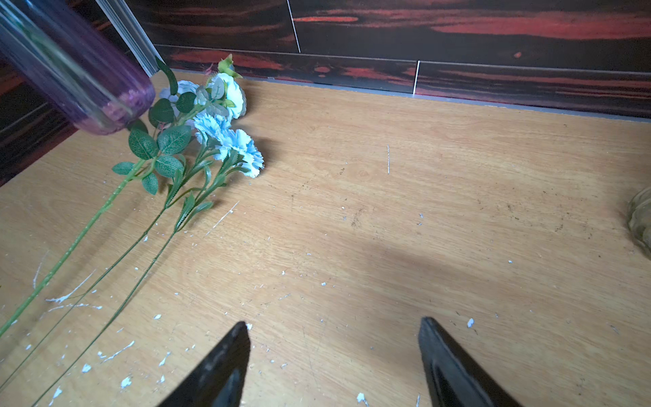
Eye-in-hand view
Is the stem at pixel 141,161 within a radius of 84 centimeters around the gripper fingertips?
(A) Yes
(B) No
A
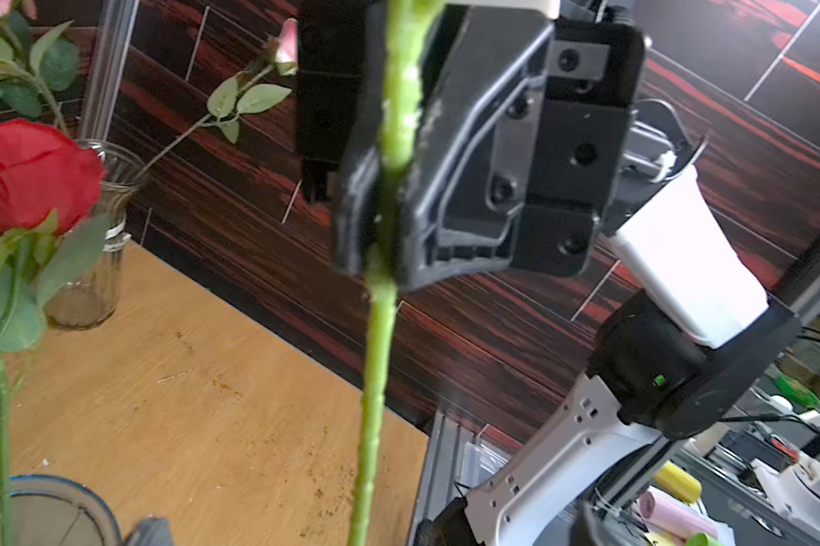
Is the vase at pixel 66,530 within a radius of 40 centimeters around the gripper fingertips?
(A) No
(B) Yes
B
